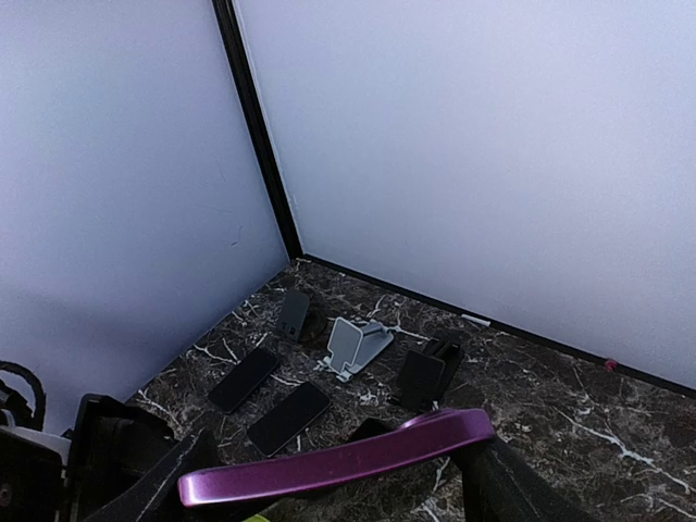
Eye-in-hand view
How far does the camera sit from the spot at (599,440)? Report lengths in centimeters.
42.1 centimetres

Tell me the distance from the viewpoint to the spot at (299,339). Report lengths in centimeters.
72.3 centimetres

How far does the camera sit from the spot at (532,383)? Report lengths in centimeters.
53.8 centimetres

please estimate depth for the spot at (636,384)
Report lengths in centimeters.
46.7 centimetres

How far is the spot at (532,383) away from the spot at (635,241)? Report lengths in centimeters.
28.0 centimetres

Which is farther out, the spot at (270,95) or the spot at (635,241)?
the spot at (270,95)

